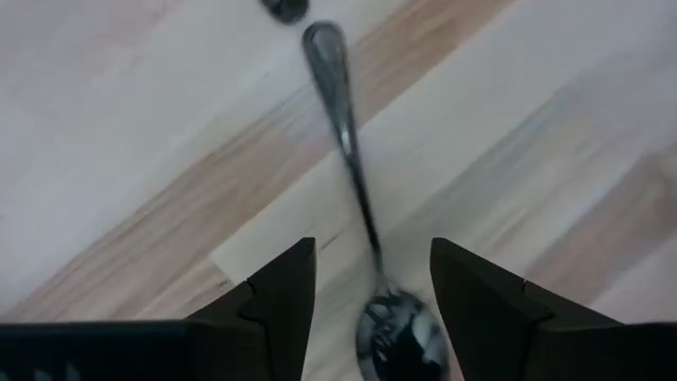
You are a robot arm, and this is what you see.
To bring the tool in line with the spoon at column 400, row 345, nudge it right.
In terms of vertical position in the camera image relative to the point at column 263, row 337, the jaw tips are further up.
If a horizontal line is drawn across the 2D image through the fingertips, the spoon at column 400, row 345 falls below it.
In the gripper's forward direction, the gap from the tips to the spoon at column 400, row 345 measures 2.2 centimeters.
